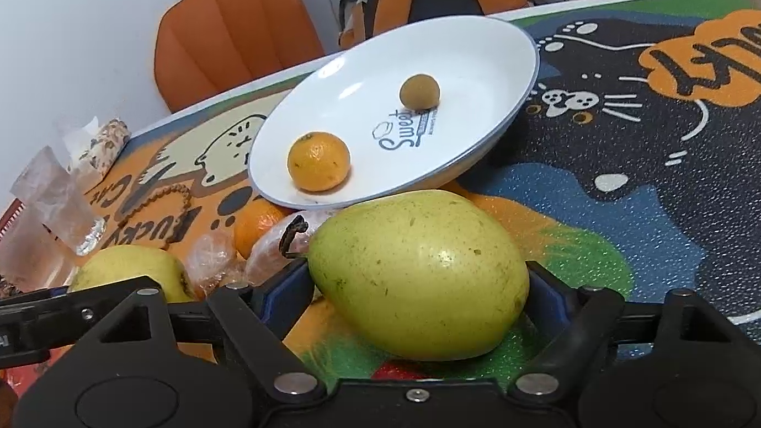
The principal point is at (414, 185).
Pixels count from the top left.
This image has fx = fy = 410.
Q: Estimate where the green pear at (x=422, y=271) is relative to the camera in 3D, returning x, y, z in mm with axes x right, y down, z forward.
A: [1, 29, 110]
